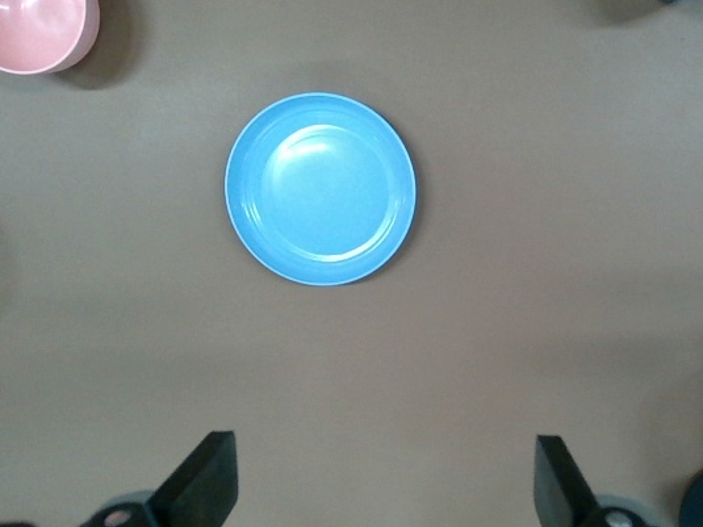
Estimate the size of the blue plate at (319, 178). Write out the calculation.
Physical size: about 20.0 cm
Opposite edges: (320, 93), (320, 284)
Size in pixels = 284 - 93 = 191 px
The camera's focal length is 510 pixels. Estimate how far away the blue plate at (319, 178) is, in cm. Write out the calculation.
Depth = focal length * physical size / size in pixels = 510 * 20.0 / 191 = 53.4 cm
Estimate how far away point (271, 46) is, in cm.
52.8
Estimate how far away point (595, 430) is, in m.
0.59
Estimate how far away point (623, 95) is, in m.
0.53
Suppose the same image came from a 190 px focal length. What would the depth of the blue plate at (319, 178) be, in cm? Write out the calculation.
Depth = focal length * physical size / size in pixels = 190 * 20.0 / 191 = 19.9 cm
